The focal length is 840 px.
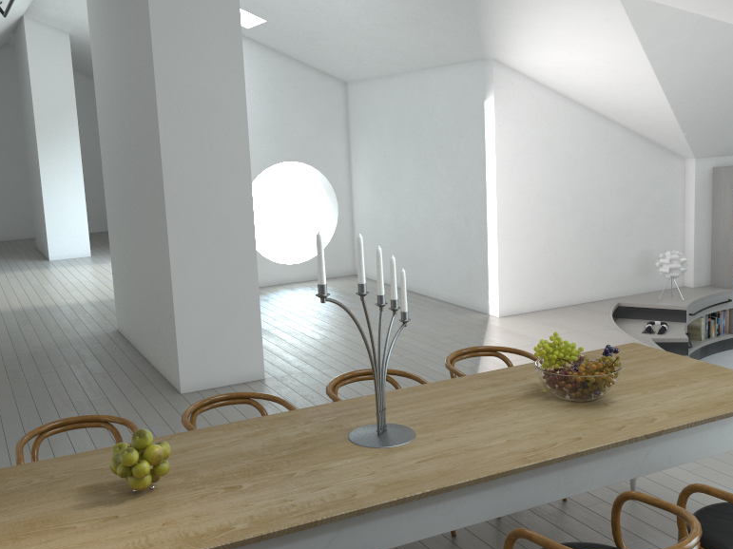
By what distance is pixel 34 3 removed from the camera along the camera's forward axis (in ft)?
41.3

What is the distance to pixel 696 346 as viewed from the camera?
9.26 metres

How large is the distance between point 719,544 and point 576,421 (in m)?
0.66

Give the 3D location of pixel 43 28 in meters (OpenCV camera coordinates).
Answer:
(-5.43, -4.13, 13.96)

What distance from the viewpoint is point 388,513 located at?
279 cm

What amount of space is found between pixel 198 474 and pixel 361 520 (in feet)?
2.13

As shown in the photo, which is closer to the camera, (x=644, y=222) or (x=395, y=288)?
(x=395, y=288)

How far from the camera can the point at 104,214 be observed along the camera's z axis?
18782 millimetres

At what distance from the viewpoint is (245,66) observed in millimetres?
10595

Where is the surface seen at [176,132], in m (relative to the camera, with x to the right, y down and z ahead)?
(-1.44, -1.08, 6.33)

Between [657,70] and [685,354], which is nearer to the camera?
[657,70]

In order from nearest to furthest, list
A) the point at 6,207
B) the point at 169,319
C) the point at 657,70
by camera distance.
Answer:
1. the point at 169,319
2. the point at 657,70
3. the point at 6,207

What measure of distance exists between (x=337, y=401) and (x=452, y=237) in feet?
19.0

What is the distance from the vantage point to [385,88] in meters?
10.3

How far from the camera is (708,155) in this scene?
955 cm

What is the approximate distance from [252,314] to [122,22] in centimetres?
270

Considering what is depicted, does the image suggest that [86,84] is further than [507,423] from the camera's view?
Yes

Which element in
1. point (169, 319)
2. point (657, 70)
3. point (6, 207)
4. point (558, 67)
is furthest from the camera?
point (6, 207)

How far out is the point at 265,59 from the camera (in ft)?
35.1

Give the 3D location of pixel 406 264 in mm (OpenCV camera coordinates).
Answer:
(489, -124, 10371)

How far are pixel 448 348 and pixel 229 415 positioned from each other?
2.36 meters

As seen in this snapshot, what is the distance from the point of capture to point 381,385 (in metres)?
3.30

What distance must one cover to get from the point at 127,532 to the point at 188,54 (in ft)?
14.7
